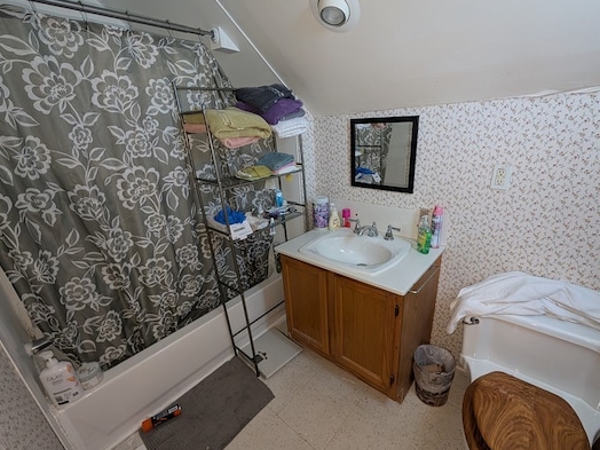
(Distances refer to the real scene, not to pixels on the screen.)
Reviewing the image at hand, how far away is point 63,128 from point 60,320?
83cm

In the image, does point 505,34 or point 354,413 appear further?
point 354,413

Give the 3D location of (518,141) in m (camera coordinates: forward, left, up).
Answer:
(1.16, -0.97, 0.37)

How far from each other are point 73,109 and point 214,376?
1612 millimetres

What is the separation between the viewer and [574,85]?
3.21ft

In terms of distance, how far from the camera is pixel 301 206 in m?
1.97

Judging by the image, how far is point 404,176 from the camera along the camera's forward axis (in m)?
1.54

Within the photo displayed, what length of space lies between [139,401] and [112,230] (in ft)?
3.04

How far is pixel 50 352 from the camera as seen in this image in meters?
1.25

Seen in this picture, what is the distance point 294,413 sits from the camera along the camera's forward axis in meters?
1.53

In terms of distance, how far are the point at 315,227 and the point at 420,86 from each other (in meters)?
1.05

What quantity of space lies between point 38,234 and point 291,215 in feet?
3.84

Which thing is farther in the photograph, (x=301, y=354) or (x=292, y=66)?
(x=301, y=354)

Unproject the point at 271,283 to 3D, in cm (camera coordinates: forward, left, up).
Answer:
(203, 19, -43)

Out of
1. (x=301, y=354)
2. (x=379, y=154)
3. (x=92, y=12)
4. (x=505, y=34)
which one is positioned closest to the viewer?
(x=505, y=34)

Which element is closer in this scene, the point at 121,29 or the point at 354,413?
the point at 121,29

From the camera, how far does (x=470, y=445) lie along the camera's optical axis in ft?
3.11

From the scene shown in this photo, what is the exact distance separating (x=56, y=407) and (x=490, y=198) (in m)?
2.22

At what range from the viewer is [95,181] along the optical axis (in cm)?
126

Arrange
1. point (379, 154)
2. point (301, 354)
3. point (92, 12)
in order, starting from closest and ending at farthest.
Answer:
point (92, 12) < point (379, 154) < point (301, 354)

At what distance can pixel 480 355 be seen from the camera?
1257mm

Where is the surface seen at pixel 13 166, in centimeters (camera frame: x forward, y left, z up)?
(109, 106, 22)

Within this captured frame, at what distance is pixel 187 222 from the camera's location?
1.57 m
